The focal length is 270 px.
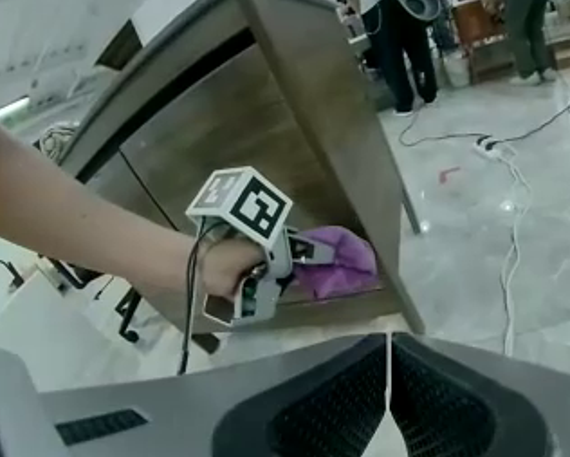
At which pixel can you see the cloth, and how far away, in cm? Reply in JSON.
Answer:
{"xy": [343, 261], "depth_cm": 41.0}

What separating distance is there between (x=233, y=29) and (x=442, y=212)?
0.864m

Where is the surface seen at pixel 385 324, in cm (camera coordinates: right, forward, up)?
(24.9, 67.4, -25.9)

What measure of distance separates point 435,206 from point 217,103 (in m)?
0.847

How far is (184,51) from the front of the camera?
13.93 inches

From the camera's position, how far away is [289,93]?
336 millimetres

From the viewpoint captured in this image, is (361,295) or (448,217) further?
(448,217)

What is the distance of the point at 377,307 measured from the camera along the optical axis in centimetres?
53.3

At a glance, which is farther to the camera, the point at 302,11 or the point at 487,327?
the point at 487,327

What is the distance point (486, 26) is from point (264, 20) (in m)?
2.533

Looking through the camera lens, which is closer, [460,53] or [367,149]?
[367,149]

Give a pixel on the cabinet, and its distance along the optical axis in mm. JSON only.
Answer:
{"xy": [267, 100], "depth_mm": 354}

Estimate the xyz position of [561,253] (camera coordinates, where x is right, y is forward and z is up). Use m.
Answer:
(0.677, 0.453, -0.086)

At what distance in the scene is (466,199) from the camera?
32.80 inches

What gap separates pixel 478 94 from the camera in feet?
5.274

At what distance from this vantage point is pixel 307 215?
449 millimetres

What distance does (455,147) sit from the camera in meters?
1.165

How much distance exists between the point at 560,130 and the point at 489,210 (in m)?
0.671

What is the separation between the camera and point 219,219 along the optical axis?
0.959 ft
